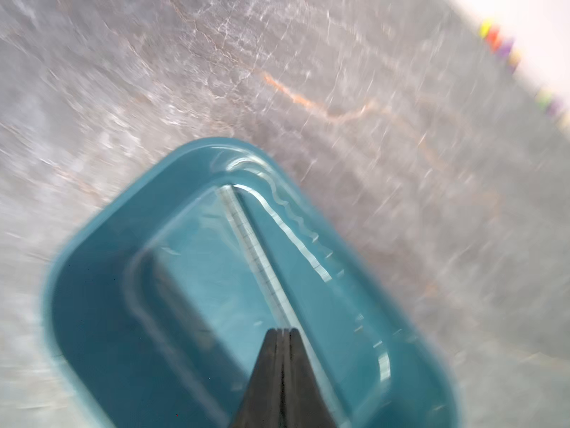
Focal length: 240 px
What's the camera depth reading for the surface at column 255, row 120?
around 0.217 meters
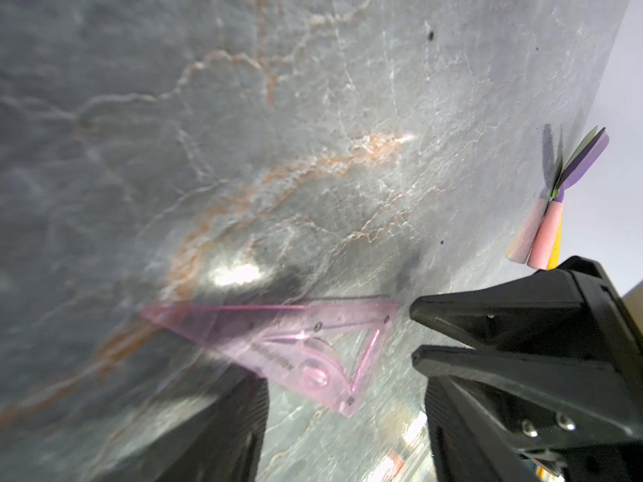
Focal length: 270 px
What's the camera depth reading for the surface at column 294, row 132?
around 0.075 meters
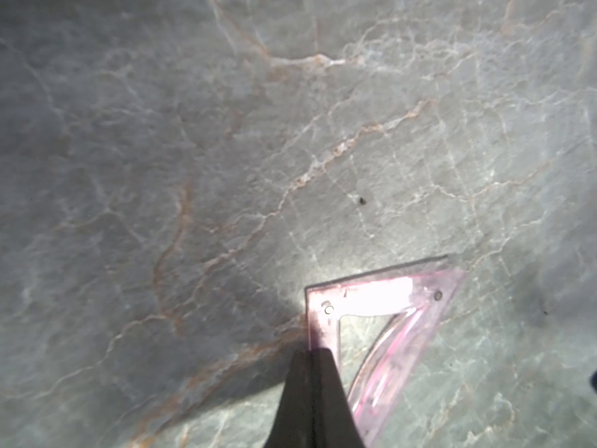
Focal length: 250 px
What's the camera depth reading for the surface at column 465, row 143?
around 0.099 meters
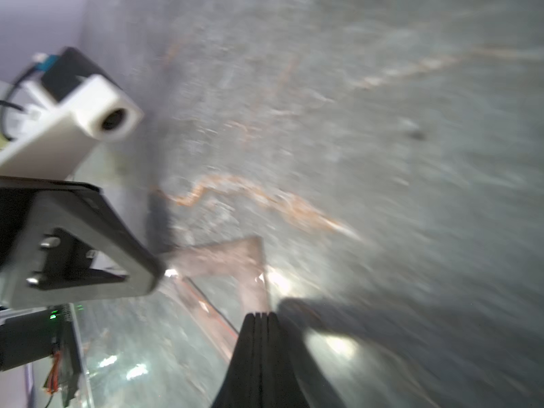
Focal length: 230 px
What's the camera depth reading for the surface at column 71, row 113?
around 0.117 meters
